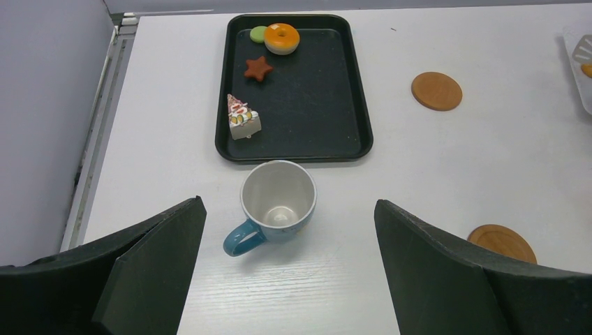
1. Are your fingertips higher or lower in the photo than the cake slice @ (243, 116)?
In the photo, the fingertips appear lower than the cake slice @ (243, 116).
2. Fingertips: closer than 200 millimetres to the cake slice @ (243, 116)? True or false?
false
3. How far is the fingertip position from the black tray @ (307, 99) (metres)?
roughly 0.402 metres
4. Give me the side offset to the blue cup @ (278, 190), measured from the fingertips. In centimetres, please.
Roughly 2.5 centimetres to the left.
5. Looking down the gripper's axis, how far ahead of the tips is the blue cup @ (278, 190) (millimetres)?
The blue cup @ (278, 190): 142 millimetres.
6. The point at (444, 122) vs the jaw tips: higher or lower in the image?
The point at (444, 122) is higher in the image.
